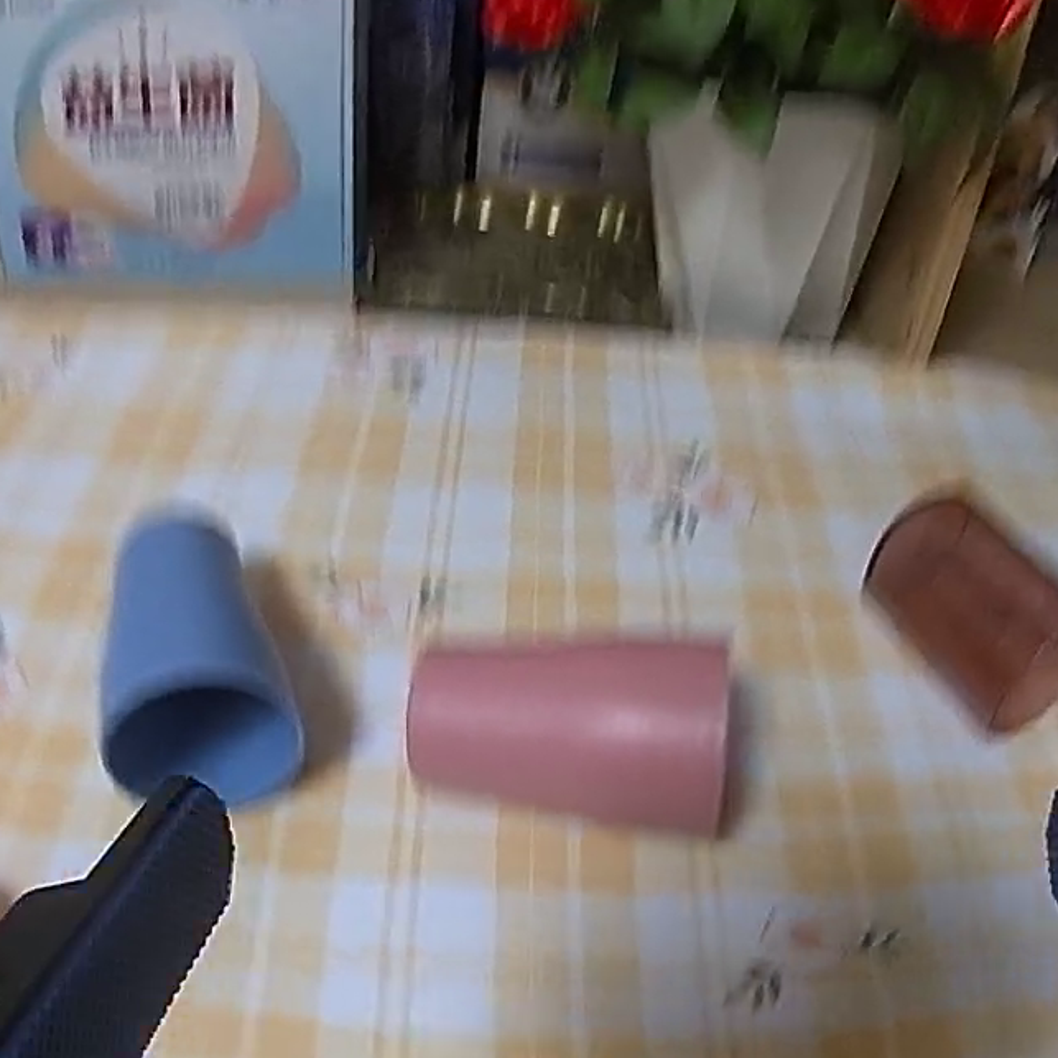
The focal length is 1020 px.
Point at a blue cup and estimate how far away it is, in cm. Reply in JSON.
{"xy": [188, 614], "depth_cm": 31.5}
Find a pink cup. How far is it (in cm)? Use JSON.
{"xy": [617, 733], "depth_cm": 31.1}
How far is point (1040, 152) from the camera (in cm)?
72.9
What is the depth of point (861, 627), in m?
0.441
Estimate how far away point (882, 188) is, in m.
0.567
